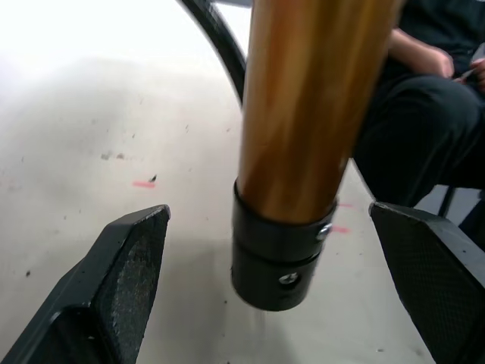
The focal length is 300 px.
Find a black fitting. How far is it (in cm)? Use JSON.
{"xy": [275, 254], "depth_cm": 7.8}
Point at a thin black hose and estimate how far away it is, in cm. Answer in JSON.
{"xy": [202, 10], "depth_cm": 8.3}
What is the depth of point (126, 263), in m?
0.07
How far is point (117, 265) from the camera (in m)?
0.06
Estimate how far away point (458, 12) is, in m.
0.82
